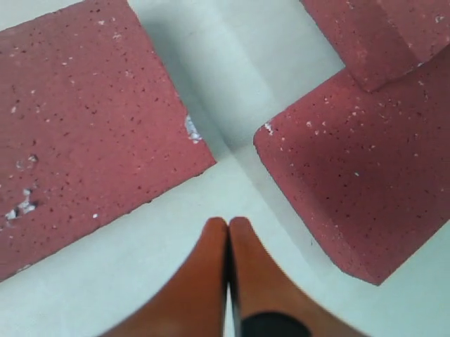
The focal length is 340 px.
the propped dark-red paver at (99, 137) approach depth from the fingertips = 7.6 centimeters.
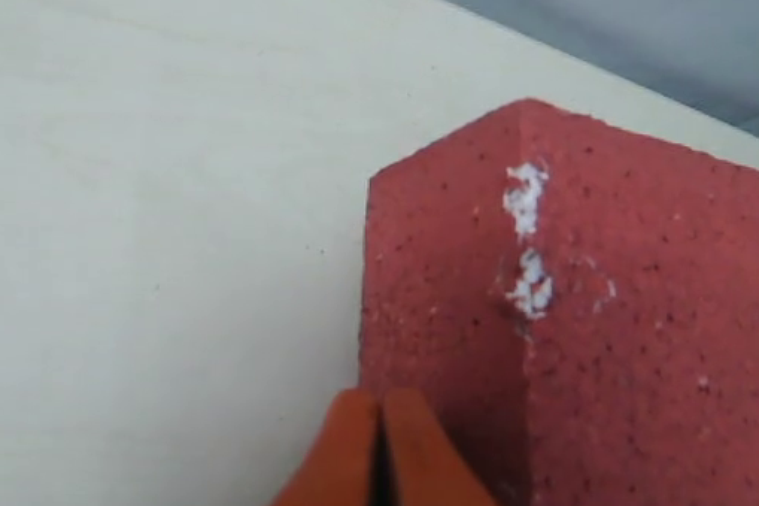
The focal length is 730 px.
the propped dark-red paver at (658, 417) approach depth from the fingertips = 1.0 centimeters.
